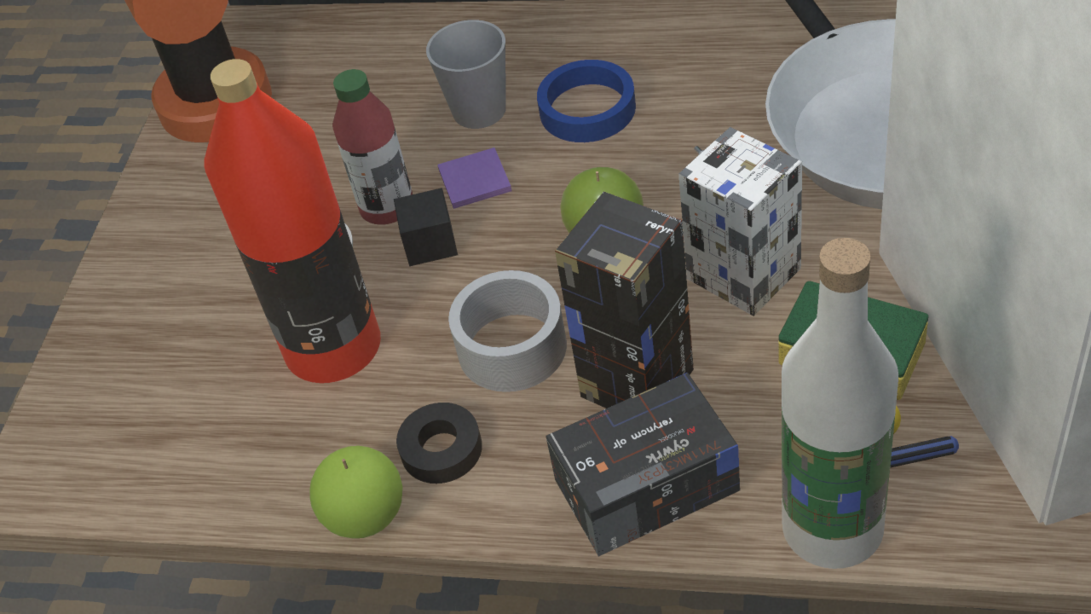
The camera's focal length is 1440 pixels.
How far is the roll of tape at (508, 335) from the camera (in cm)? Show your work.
True size ~ 10.6 cm
Edge pixels: (496, 272), (519, 390)
Size in pixels = sqrt((519 - 496)**2 + (390 - 272)**2) = 120 px
Distance from the camera = focal length * true size / size in pixels = 1440 * 10.6 / 120 = 127.2 cm
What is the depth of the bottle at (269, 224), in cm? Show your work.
True size ~ 8.5 cm
Edge pixels: (232, 237), (337, 202)
Size in pixels = sqrt((337 - 232)**2 + (237 - 202)**2) = 111 px
Distance from the camera = focal length * true size / size in pixels = 1440 * 8.5 / 111 = 110.3 cm
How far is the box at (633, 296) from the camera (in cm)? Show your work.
True size ~ 9.8 cm
Edge pixels: (564, 302), (687, 293)
Size in pixels = sqrt((687 - 564)**2 + (302 - 293)**2) = 123 px
Distance from the camera = focal length * true size / size in pixels = 1440 * 9.8 / 123 = 114.7 cm
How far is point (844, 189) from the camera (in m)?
1.276
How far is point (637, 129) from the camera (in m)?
1.408
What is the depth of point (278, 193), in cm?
107.8
